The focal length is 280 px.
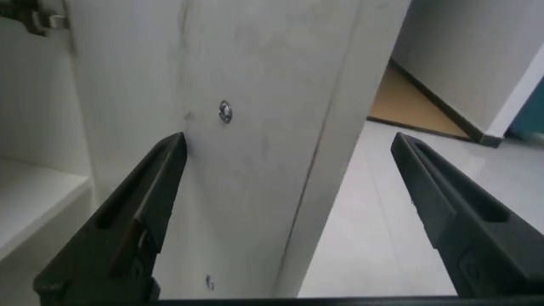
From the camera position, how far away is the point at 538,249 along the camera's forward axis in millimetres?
67

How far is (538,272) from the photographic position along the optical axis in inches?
2.40

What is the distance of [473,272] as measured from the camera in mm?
75

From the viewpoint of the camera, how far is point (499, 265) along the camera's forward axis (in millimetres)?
67
